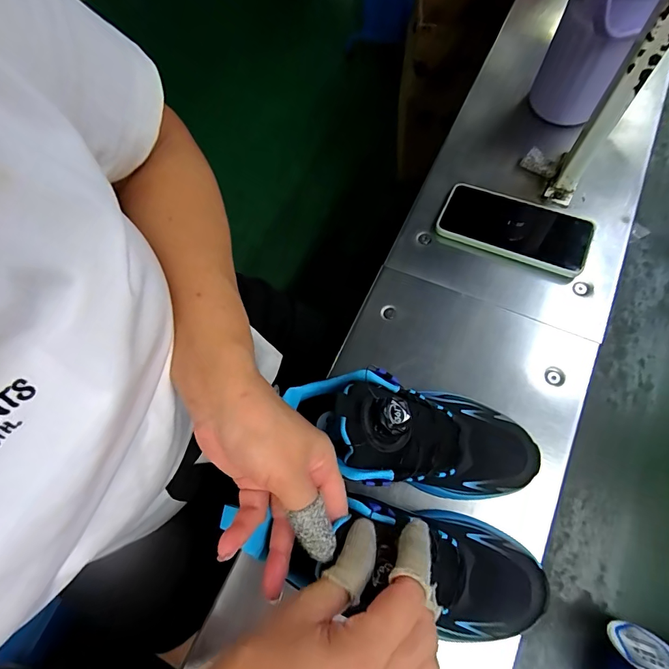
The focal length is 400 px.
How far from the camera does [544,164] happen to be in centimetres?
48.2

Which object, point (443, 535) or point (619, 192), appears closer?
point (443, 535)

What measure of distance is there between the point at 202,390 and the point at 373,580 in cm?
15.6

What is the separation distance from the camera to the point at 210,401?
23.1cm

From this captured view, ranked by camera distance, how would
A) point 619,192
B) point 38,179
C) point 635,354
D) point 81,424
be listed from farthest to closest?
point 619,192 → point 635,354 → point 81,424 → point 38,179

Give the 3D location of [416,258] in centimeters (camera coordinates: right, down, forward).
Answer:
(9.6, -8.8, 46.3)

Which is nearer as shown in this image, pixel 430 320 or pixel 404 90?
pixel 430 320

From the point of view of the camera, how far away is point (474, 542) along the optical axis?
301 millimetres

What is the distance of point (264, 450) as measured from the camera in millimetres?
222

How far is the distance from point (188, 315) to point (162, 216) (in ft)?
0.238

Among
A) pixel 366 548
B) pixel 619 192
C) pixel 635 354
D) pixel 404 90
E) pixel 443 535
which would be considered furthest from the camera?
pixel 404 90

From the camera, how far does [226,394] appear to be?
22.4cm

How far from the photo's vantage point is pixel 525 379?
40.0cm

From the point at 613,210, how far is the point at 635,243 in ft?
0.153

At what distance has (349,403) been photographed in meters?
0.271

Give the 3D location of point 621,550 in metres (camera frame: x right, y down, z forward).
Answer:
(0.257, 0.193, 0.356)

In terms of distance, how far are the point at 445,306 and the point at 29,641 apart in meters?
1.060

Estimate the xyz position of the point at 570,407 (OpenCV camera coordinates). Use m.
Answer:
(0.228, 0.071, 0.384)

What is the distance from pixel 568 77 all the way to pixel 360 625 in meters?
0.591

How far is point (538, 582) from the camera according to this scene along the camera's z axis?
293 millimetres

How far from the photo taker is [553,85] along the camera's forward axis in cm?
50.2

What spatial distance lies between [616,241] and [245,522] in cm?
48.6

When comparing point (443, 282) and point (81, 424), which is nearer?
point (81, 424)
